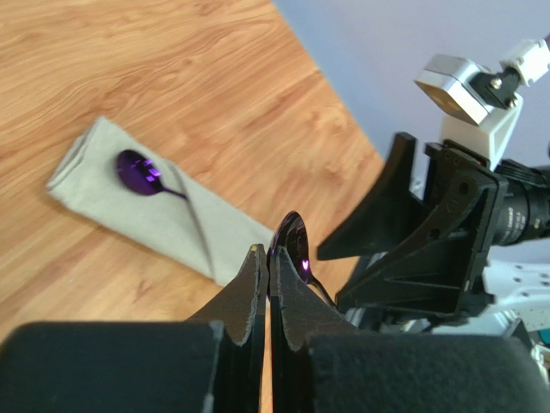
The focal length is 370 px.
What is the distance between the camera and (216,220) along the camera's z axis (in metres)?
0.397

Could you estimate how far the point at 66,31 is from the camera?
1.242 feet

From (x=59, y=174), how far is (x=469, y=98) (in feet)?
1.016

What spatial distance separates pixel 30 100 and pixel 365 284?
331 millimetres

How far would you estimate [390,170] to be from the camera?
29.0cm

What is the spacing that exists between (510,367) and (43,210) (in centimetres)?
35.5

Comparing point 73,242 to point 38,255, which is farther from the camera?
point 73,242

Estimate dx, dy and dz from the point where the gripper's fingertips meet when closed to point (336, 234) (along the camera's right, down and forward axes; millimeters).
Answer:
(52, 3, 154)

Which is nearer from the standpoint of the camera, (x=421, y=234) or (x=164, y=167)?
(x=421, y=234)

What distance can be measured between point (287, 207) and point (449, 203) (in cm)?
29.6

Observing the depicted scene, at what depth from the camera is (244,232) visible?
1.376 ft

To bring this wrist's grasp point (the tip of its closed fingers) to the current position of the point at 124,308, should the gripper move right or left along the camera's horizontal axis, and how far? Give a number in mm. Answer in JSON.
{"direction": "left", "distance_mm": 133}

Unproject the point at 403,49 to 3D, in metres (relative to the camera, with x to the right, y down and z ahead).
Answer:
(0.221, -0.270, 0.639)

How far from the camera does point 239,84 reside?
52.6 centimetres

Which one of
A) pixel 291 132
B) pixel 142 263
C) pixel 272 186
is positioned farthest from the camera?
pixel 291 132

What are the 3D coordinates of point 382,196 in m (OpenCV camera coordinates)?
(0.084, -0.008, 0.292)

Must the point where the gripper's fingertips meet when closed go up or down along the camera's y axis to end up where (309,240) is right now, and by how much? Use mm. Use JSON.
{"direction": "down", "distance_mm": 27}

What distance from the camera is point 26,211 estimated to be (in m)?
0.304

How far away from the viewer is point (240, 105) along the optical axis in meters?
0.512

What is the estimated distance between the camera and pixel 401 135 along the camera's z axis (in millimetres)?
289

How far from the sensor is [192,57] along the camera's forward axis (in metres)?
0.482

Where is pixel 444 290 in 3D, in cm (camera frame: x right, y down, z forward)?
(11.4, 5.7, 25.0)

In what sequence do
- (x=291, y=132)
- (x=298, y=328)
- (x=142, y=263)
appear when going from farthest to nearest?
(x=291, y=132)
(x=142, y=263)
(x=298, y=328)

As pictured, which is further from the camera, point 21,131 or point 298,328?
point 21,131

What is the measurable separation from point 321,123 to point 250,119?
15.8 centimetres

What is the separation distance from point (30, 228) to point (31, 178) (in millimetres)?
44

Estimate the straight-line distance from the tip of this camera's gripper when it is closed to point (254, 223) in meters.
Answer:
0.286
